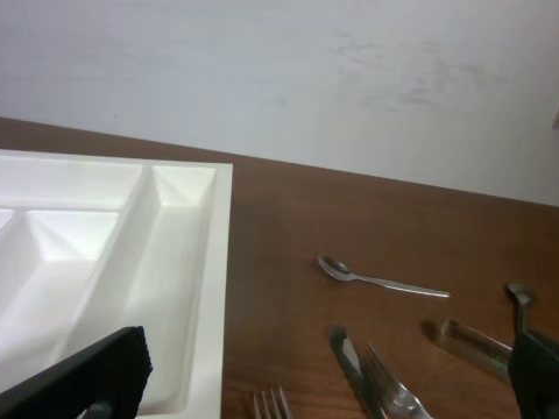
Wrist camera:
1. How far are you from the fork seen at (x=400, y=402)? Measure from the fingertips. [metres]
0.216 m
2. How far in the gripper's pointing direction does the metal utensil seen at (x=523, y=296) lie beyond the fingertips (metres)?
0.256 m
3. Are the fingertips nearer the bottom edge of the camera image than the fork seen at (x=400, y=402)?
no
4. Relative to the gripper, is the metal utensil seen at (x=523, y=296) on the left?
no
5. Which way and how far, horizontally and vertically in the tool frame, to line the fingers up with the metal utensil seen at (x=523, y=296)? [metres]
right by 0.210 m; down by 0.181 m
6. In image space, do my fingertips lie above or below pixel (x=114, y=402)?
above
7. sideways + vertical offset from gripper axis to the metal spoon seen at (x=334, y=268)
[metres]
right by 0.008 m; down by 0.150 m
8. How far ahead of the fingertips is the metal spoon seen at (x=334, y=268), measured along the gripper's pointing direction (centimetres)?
26.2 cm
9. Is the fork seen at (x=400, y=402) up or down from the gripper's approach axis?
down
